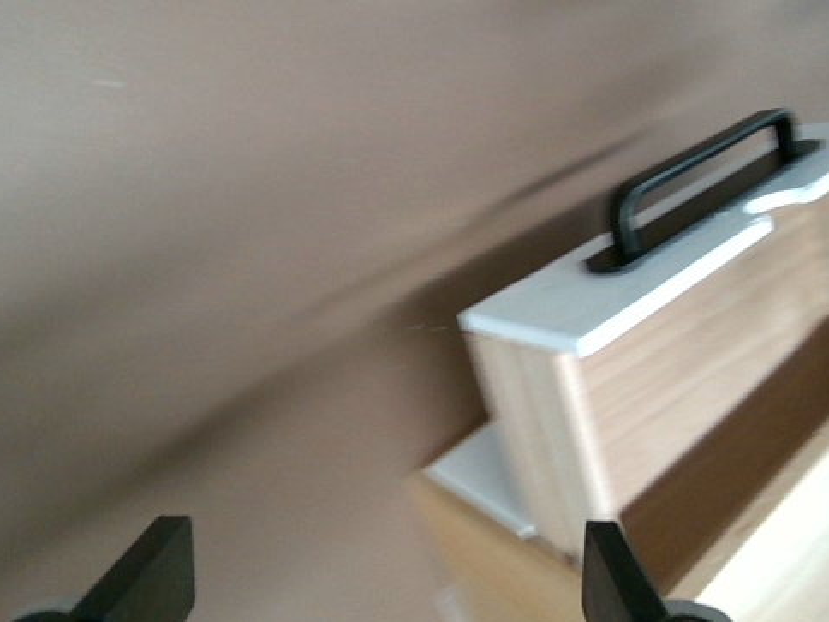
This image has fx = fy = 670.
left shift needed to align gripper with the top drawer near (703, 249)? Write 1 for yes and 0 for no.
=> 0
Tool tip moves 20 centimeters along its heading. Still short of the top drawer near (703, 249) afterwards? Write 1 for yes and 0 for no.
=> 0
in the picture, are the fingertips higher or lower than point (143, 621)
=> higher
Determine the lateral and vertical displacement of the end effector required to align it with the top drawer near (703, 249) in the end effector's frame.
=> right 13.7 centimeters; up 6.4 centimeters
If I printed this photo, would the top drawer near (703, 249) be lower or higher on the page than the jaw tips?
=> higher
